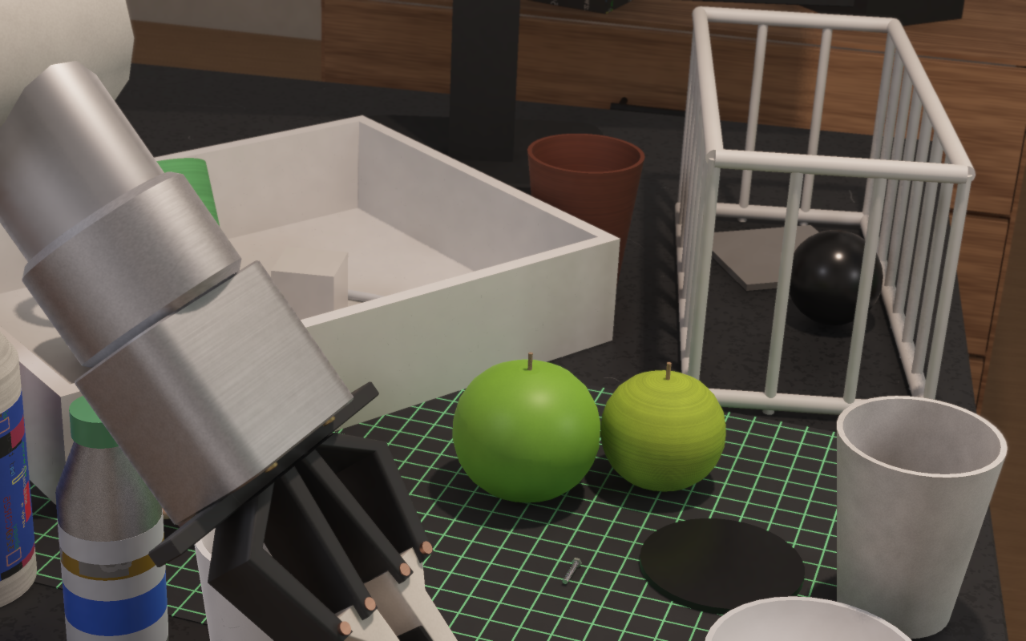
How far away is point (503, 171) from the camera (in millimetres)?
1447

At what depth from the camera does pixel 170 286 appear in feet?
1.814

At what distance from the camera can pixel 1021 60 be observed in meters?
1.823

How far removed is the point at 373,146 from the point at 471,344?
0.966 feet

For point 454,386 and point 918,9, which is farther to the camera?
point 918,9

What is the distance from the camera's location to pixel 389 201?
1.336 metres

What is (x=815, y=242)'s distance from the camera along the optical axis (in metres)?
1.195

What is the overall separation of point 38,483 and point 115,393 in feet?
1.442

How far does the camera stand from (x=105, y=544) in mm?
779

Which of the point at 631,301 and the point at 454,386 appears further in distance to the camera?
the point at 631,301

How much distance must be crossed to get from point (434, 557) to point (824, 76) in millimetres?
588

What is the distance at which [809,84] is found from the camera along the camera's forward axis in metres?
1.871

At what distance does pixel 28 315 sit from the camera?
3.836 feet

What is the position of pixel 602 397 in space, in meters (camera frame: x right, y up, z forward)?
(0.057, -0.049, 1.103)

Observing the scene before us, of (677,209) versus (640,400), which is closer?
(640,400)

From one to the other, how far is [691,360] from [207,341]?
1.849ft

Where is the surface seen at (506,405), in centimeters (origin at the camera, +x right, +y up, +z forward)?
(-0.3, -4.6, 94.3)
